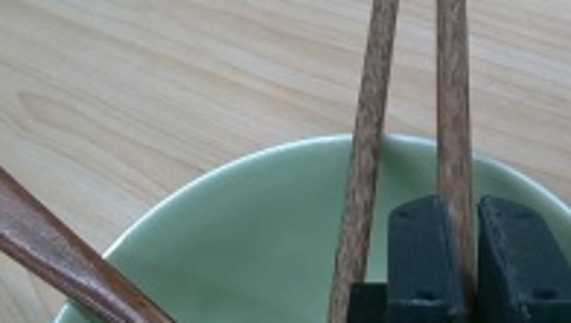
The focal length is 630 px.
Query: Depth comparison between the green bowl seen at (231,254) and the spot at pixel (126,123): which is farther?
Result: The spot at pixel (126,123)
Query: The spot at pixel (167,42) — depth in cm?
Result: About 31.1 cm
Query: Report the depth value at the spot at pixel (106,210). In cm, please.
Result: About 25.2 cm
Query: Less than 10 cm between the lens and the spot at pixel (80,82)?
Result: No
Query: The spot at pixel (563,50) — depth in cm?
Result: About 24.8 cm
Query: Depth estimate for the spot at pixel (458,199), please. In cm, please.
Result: About 10.4 cm
